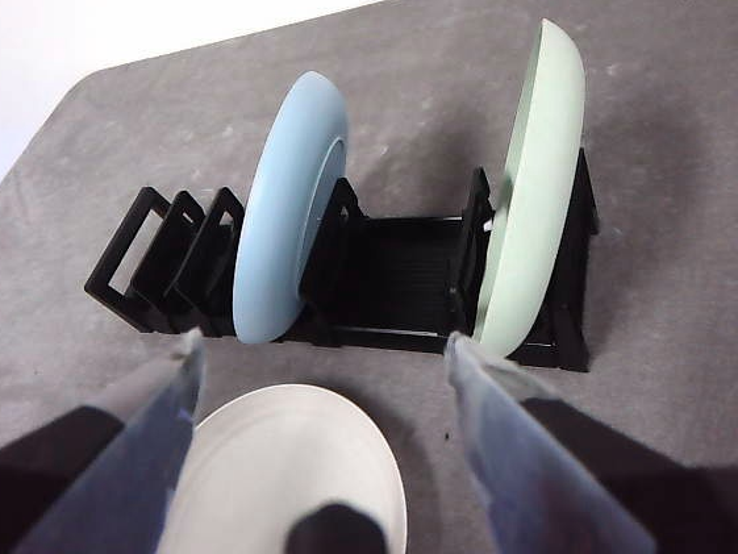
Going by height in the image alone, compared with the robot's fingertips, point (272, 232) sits higher.
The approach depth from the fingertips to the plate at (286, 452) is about 218 millimetres.
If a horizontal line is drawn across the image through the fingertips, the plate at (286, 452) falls below it.
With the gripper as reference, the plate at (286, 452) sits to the left.
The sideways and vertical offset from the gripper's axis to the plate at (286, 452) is 28 millimetres left and 219 millimetres down.
